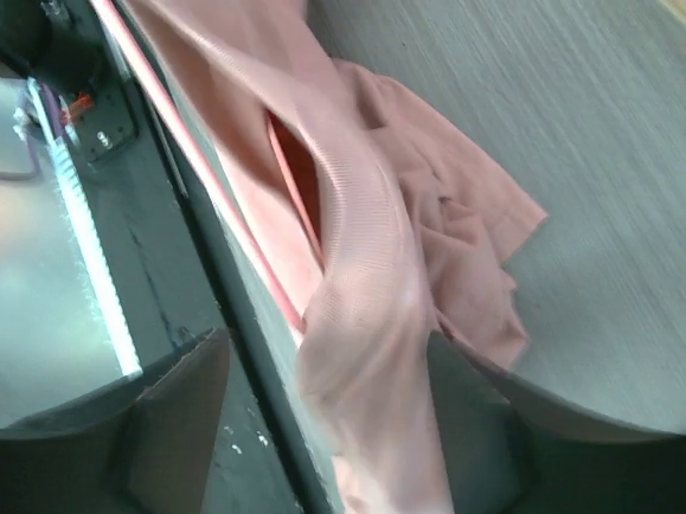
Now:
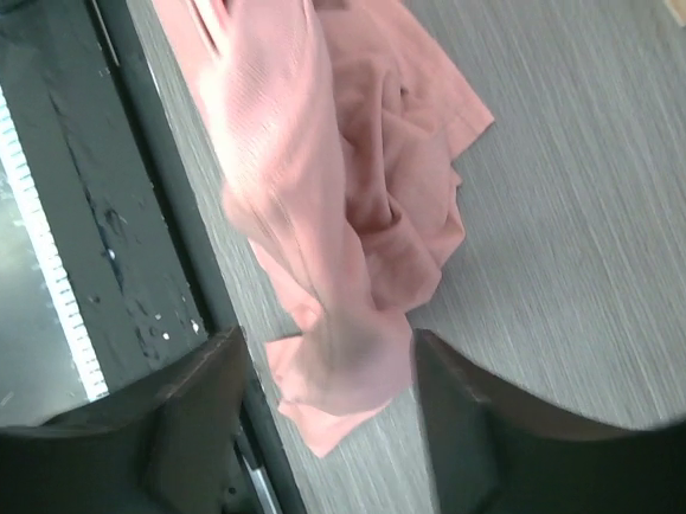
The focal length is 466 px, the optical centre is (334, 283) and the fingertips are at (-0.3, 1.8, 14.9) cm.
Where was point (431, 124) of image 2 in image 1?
[477, 235]
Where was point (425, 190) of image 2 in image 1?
[476, 300]
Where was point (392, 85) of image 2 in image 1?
[431, 205]
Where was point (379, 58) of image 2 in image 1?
[416, 176]
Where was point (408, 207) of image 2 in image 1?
[459, 321]
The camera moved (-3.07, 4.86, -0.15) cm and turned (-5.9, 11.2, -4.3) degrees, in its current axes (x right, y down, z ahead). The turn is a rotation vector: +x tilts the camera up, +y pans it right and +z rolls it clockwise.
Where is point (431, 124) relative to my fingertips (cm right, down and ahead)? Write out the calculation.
In image 1: (477, 235)
Lens distortion: small
Without the rotation = (477, 235) rotated by (5.9, -11.2, 4.3) degrees = (388, 196)
Shift in y = 196 - 124 = 72 px
Pixels from centre = 196 - 283 = -87 px
Depth = (focal length * move down - pixels from centre * move ahead) / shift = (466 * 4.86 - (-87) * (-0.15)) / 72 = (2264.76 - 13.05) / 72 = 2251.71 / 72 = 31.3 cm
Right of the camera = (x - centre x) * depth / focal length = (431 - 334) * 31.3 / 466 = 6.5 cm
Down from the camera = (y - centre y) * depth / focal length = (124 - 283) * 31.3 / 466 = -10.7 cm
Offset = (right, down, depth) - fingertips = (6.5, -10.7, 31.3) - (-0.3, 1.8, 14.9) = (6.8, -12.5, 16.4) cm
Between the fingers? no
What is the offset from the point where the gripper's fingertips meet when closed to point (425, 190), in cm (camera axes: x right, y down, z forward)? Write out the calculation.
In image 1: (476, 300)
Lens distortion: small
Without the rotation = (476, 300) rotated by (5.9, -11.2, 4.3) degrees = (381, 259)
Shift in y = 259 - 190 = 69 px
Pixels from centre = 259 - 283 = -24 px
Depth = (focal length * move down - pixels from centre * move ahead) / shift = (466 * 4.86 - (-24) * (-0.15)) / 69 = (2264.76 - 3.6) / 69 = 2261.16 / 69 = 32.8 cm
Right of the camera = (x - centre x) * depth / focal length = (425 - 334) * 32.8 / 466 = 6.4 cm
Down from the camera = (y - centre y) * depth / focal length = (190 - 283) * 32.8 / 466 = -6.5 cm
Offset = (right, down, depth) - fingertips = (6.4, -6.5, 32.8) - (-0.3, 1.8, 14.9) = (6.7, -8.3, 17.9) cm
Between the fingers? no
